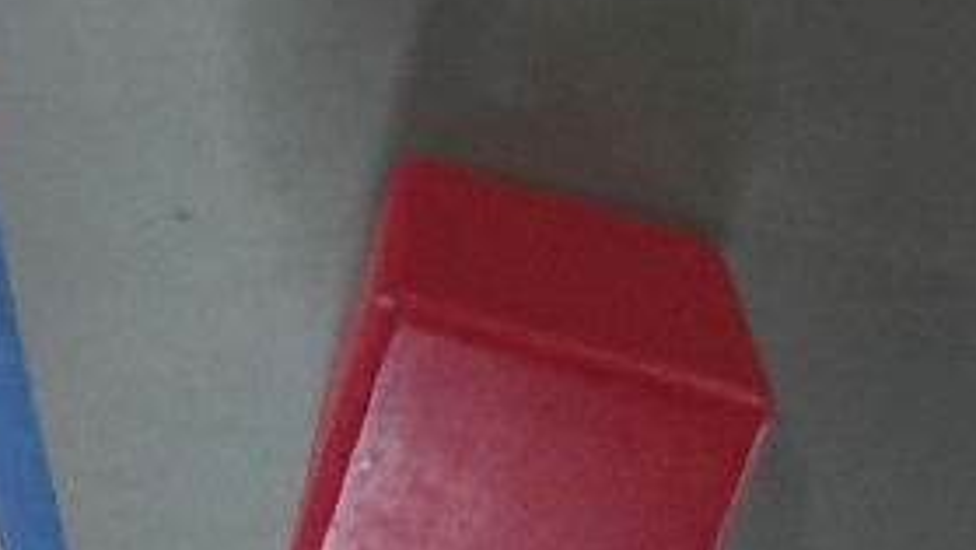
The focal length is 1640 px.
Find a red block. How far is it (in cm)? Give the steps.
Pixel: (547, 415)
Opposite edges: (335, 394), (731, 510)
Size in the image = sqrt((731 - 335)^2 + (510 - 394)^2) = 413 px
Actual size ≈ 4.9 cm
Distance from the camera = focal length * actual size / size in the image = 1640 * 4.9 / 413 = 19.5 cm
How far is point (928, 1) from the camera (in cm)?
23.0
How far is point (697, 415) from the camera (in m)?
0.19
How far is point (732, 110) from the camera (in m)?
0.23
